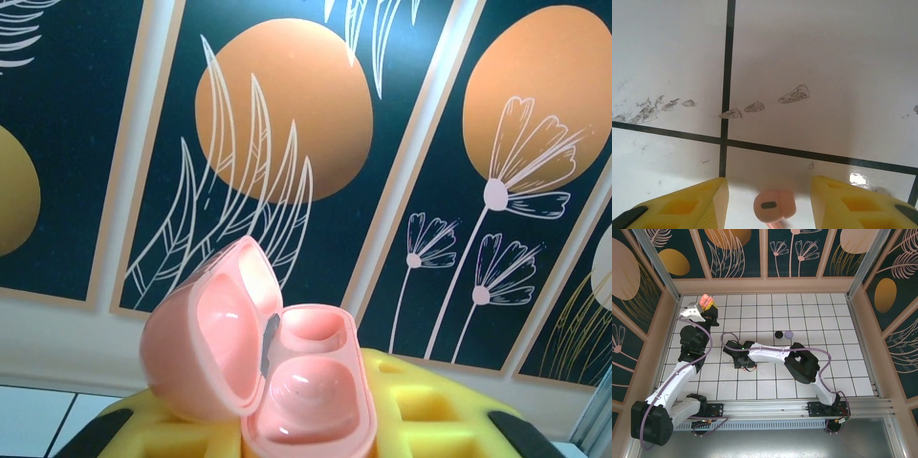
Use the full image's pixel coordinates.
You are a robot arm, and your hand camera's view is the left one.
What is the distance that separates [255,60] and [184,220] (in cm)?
21.8

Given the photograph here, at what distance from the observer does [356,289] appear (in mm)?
576

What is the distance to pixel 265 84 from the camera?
0.462 metres

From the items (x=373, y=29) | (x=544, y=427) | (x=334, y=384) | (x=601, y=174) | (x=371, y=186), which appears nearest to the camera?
(x=334, y=384)

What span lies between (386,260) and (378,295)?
5.9 centimetres

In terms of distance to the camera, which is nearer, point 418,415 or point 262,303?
point 418,415

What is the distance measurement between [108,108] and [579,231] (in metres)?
0.730

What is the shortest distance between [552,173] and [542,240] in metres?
0.111

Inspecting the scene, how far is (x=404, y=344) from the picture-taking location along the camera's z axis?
627 mm

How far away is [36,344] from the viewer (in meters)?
0.504

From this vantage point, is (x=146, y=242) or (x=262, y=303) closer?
(x=262, y=303)

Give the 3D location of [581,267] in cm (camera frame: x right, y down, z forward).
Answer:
(48.6, 6.4, 65.6)

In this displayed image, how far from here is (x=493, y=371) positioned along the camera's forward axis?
68.9 cm

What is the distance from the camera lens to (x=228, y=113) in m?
0.464

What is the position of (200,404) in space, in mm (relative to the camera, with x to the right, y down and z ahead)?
(-16, 26, 57)

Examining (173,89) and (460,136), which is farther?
(460,136)

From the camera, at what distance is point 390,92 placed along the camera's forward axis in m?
0.495

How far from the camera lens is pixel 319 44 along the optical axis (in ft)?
1.511

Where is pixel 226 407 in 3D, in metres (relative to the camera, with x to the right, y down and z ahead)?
(-0.012, 0.027, 0.058)

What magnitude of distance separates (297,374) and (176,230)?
45.4cm

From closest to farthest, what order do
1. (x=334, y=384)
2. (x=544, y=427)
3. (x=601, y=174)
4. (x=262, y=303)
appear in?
(x=334, y=384)
(x=262, y=303)
(x=601, y=174)
(x=544, y=427)

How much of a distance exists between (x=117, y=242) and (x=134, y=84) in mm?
197

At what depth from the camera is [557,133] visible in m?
0.564
